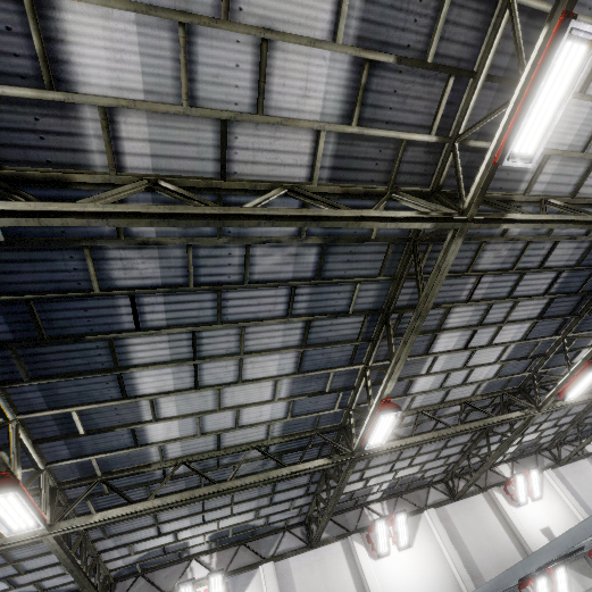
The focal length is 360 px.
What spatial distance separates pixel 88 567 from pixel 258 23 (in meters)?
14.6

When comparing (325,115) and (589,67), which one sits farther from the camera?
(589,67)

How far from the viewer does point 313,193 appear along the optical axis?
18.4 feet

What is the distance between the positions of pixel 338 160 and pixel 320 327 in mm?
3718

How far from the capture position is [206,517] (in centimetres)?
1270

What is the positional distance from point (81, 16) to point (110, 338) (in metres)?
4.64

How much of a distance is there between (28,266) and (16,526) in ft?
16.9

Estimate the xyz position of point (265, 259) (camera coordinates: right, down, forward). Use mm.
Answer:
(-525, -644, 6653)

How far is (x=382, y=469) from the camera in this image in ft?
48.5

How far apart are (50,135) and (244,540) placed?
15945 mm

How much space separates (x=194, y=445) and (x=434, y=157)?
888cm

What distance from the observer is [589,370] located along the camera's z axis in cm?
1074

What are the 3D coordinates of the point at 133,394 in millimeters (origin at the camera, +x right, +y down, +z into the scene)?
(-3399, 2107, 7892)

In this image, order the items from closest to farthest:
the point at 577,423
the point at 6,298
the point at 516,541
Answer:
the point at 6,298 < the point at 516,541 < the point at 577,423

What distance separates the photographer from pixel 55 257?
5644 millimetres

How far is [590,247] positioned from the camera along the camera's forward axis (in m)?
9.07

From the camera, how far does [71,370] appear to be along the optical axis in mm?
7045

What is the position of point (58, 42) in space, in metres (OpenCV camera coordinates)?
(-2.53, -2.71, 4.21)

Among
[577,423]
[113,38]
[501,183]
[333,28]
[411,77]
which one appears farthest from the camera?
[577,423]

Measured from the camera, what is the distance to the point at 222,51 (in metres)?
4.61

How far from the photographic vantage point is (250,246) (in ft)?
20.7

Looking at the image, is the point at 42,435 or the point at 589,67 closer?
the point at 589,67

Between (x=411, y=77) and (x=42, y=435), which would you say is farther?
(x=42, y=435)
